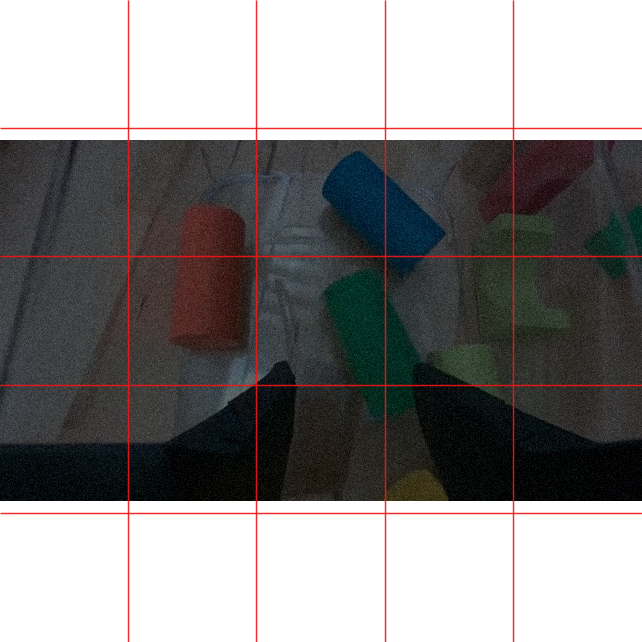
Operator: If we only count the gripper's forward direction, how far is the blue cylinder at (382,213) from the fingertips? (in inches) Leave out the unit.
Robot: 2.7
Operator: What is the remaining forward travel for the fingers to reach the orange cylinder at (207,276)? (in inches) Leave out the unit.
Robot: 1.6
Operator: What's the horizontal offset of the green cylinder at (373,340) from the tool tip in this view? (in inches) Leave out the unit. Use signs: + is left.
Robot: -0.4
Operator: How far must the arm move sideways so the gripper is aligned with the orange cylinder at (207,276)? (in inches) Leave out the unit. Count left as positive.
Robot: 2.4
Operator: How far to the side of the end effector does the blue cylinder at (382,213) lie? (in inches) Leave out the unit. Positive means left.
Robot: -0.7
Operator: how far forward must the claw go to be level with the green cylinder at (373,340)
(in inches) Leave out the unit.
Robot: 1.3
